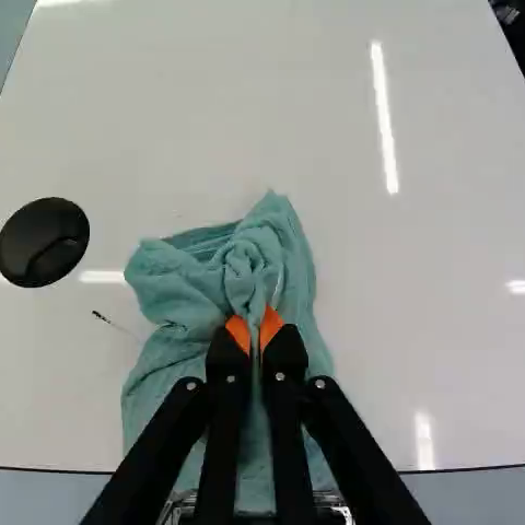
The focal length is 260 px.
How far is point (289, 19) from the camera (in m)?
0.30
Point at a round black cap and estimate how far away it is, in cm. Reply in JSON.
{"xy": [42, 242], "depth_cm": 24.0}
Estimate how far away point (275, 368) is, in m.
0.13
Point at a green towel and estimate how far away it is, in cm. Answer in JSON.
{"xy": [276, 257], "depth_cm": 17.7}
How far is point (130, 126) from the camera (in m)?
0.27
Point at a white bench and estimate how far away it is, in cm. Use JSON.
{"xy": [167, 109], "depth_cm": 27.4}
